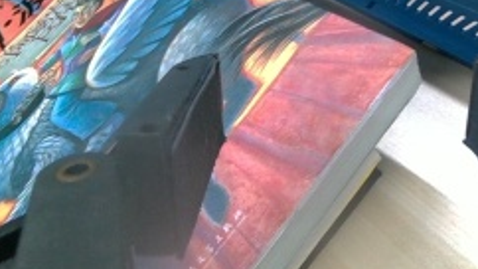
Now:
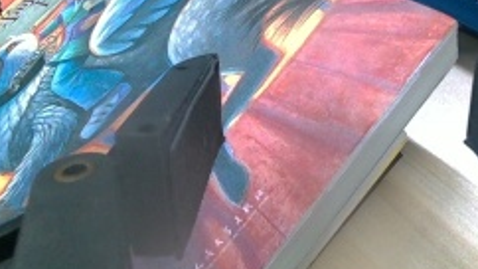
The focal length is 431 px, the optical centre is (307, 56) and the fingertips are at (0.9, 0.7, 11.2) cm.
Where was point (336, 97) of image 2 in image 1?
[307, 123]
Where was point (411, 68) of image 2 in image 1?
[373, 95]
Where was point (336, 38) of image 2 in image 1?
[308, 68]
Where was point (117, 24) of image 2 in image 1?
[111, 58]
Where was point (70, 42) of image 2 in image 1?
[68, 76]
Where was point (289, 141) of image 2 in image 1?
[265, 164]
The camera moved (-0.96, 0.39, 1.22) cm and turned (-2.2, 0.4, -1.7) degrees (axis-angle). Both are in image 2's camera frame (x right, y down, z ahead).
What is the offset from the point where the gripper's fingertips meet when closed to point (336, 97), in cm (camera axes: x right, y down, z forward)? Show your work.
Match in image 1: (307, 123)
Lens distortion: small
Corrected for the turn = (307, 123) rotated by (2.2, -0.4, 1.7) degrees = (302, 106)
Disparity in x = 302 - 336 = -34 px
Pixels from centre = 302 - 307 = -5 px
Depth = (focal length × move right - pixels from centre × move ahead) / disparity = (431 × (-0.96) - (-5) × 1.22) / (-34) = (-413.76 - (-6.1)) / (-34) = -407.66 / (-34) = 12.0 cm
Right of the camera = (x - centre x) × depth / focal length = (336 - 307) × 12.0 / 431 = 0.8 cm
Down from the camera = (y - centre y) × depth / focal length = (97 - 56) × 12.0 / 431 = 1.1 cm
From the fingertips = (right, down, depth) - fingertips = (0.8, 1.1, 12.0) - (0.9, 0.7, 11.2) = (-0.1, 0.4, 0.8) cm
Between the fingers? maybe
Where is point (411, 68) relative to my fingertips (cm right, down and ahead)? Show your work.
Match in image 1: (373, 95)
Lens distortion: small
Corrected for the turn = (373, 95) rotated by (2.2, -0.4, 1.7) degrees = (369, 80)
Disparity in x = 369 - 411 = -42 px
Pixels from centre = 369 - 307 = 62 px
Depth = (focal length × move right - pixels from centre × move ahead) / disparity = (431 × (-0.96) - 62 × 1.22) / (-42) = (-413.76 - 75.64) / (-42) = -489.4 / (-42) = 11.7 cm
Right of the camera = (x - centre x) × depth / focal length = (411 - 307) × 11.7 / 431 = 2.8 cm
Down from the camera = (y - centre y) × depth / focal length = (68 - 56) × 11.7 / 431 = 0.3 cm
From the fingertips = (right, down, depth) - fingertips = (2.8, 0.3, 11.7) - (0.9, 0.7, 11.2) = (1.9, -0.4, 0.5) cm
Between the fingers? maybe
